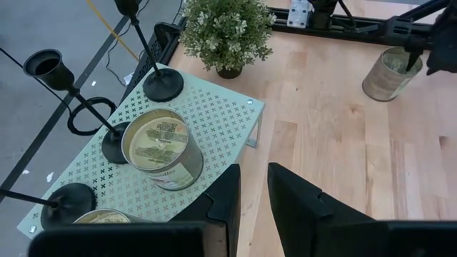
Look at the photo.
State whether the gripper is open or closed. The gripper is slightly open, with a gap between its two dark fingers.
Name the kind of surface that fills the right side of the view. A light wooden tabletop
Should the end effector go left or right so it's aligned with the jar at 161,148? left
Is the gripper going to be short of the jar at 161,148 even after moving 3 inches in the direction it points? Return a boolean. true
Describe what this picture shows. A dark gripper reaches over a light wooden surface, with a pale perforated stand to the left holding black candlestick-like holders and a labelled container, a leafy potted plant near the top, and a glass-like cup at the upper right beside another dark robotic device.
